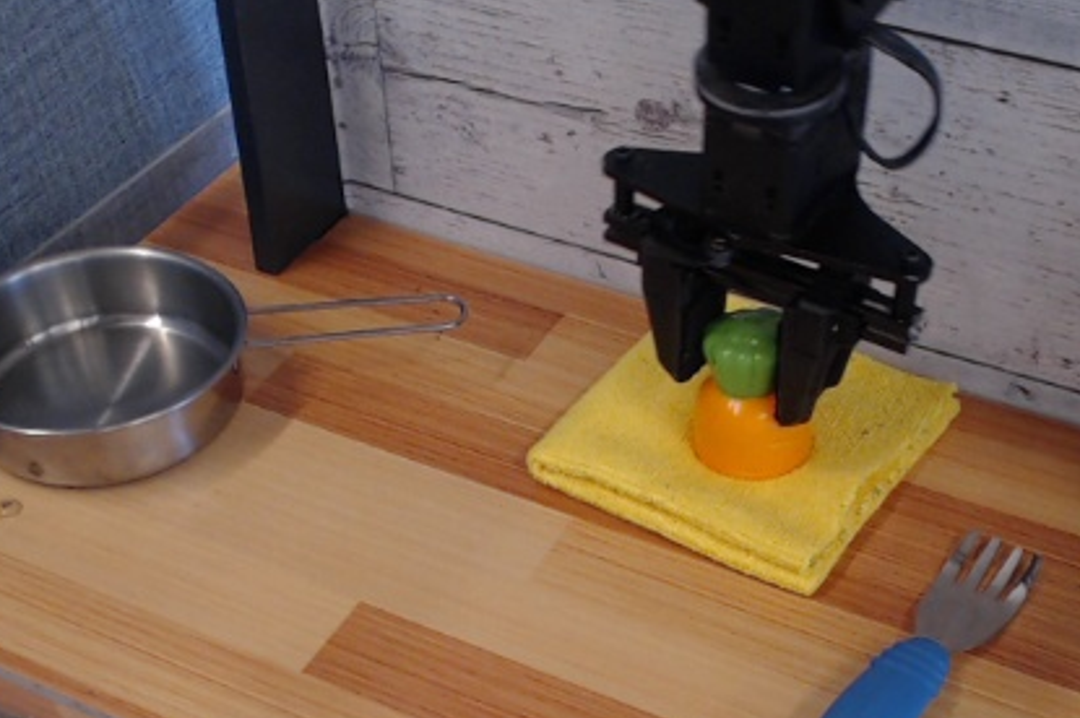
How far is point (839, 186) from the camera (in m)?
0.453
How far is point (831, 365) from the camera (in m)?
0.456
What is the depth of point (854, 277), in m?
0.444
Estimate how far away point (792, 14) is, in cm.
38.4
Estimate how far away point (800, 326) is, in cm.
45.0
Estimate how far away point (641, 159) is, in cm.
46.3
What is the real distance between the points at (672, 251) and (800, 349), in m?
0.048
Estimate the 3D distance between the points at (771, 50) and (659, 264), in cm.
8.4
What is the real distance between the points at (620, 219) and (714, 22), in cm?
8.7
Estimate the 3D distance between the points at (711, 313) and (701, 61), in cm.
9.9
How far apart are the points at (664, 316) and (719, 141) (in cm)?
6.8
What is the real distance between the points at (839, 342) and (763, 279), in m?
0.030
